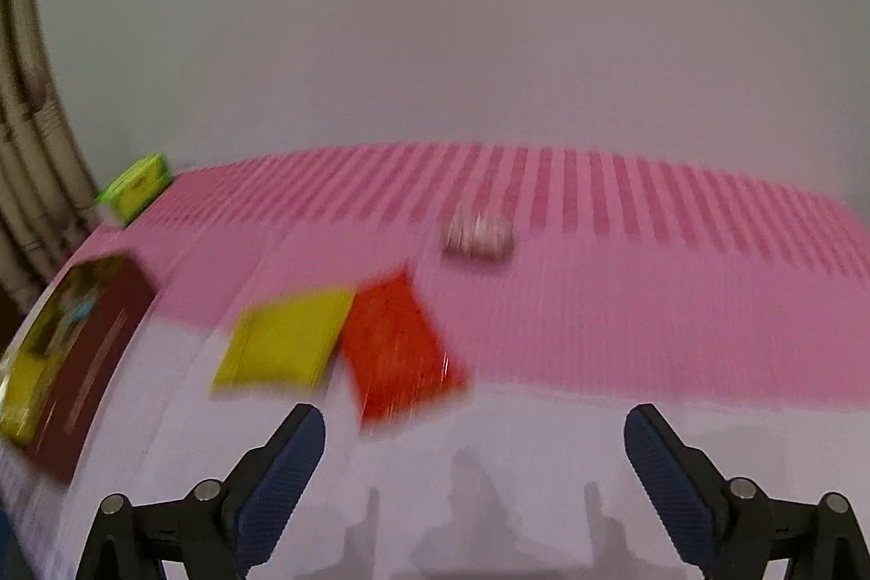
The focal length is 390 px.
With the gripper fingers opening to 2 cm, is the red packet near (400,364) too wide to fit between them? yes
If we moved the yellow packet near (285,339) instead of the camera, which way sideways would it need to go to be horizontally centred in the photo? right
